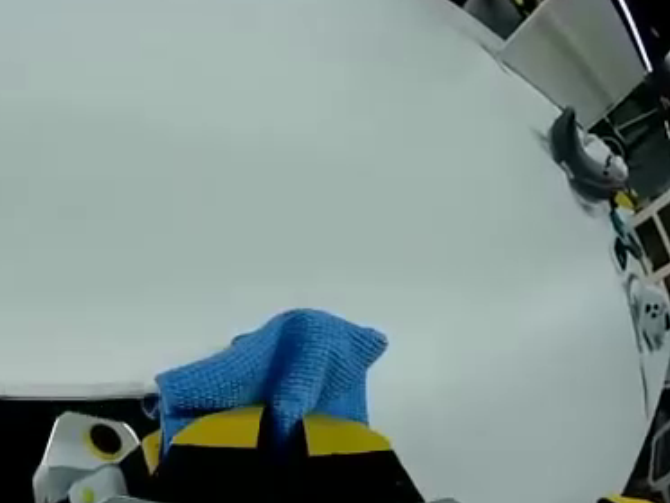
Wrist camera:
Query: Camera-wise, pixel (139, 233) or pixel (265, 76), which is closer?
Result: pixel (139, 233)
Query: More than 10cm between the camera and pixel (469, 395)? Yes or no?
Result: Yes
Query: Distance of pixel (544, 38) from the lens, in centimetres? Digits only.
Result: 75.2
